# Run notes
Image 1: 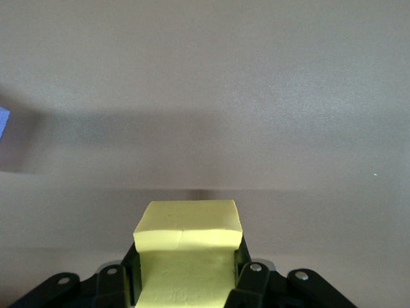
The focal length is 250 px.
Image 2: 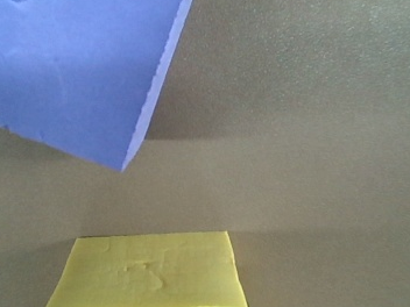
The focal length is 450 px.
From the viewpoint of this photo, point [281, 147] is 0.177 m away.
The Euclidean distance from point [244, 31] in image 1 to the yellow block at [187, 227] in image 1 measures 0.165 m.
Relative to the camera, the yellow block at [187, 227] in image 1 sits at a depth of 0.131 m.
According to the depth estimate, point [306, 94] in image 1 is 0.212 m from the camera.
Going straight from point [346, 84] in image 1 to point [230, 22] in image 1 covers 0.112 m.
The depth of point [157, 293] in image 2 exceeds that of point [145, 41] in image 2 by 0.024 m.
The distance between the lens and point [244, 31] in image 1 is 0.205 m.
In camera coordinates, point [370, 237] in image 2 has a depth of 0.186 m.
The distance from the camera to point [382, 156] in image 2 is 0.180 m.
